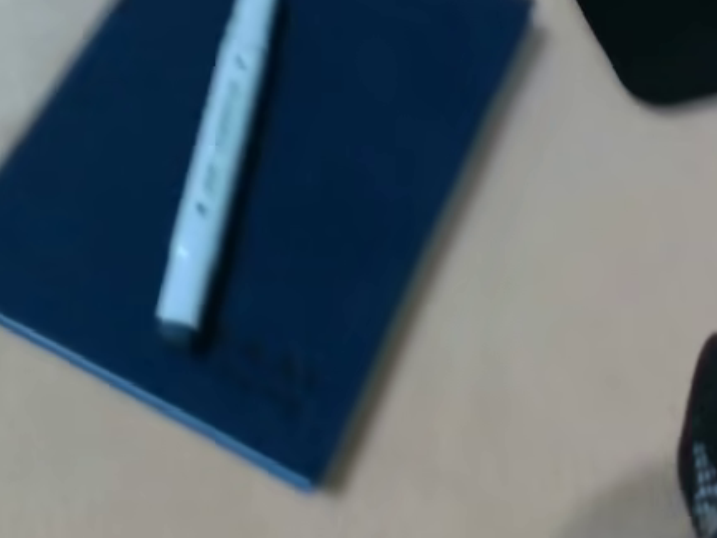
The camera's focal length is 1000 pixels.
| side shift to align with the navy notebook @ (393, 48) | 6 centimeters to the right |
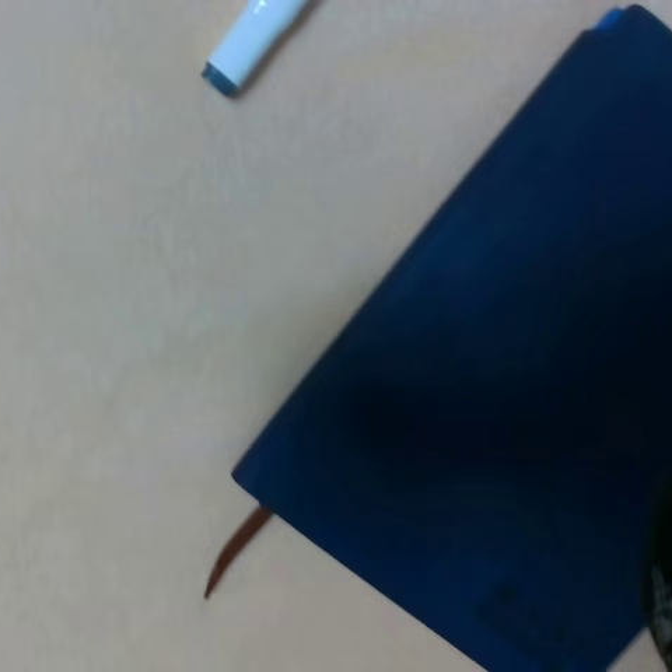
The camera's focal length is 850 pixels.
| side shift to align with the navy notebook @ (479, 441) | 8 centimeters to the right |
